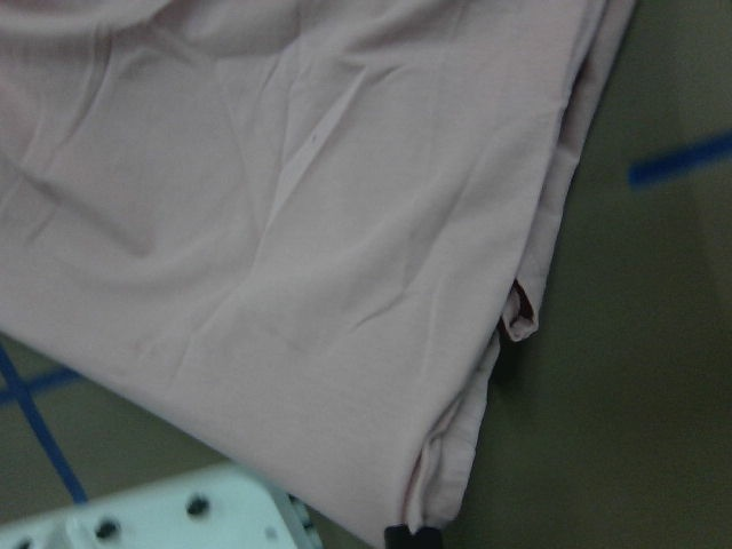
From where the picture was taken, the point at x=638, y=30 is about 21 cm away.
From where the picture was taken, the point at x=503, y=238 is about 21 cm away.
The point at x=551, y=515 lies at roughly 26 cm from the camera.
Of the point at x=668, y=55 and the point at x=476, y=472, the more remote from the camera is the point at x=476, y=472.
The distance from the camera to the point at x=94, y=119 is 26 cm.
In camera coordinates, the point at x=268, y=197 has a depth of 25 cm.
